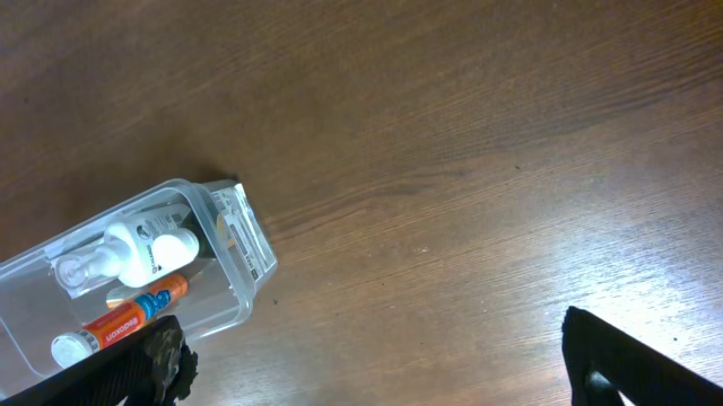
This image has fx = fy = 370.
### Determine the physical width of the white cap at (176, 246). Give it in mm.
Approximately 36 millimeters

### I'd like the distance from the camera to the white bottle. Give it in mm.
Approximately 300 millimeters

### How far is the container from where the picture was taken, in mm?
Approximately 451 millimeters

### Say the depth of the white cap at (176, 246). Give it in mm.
Approximately 286 millimeters

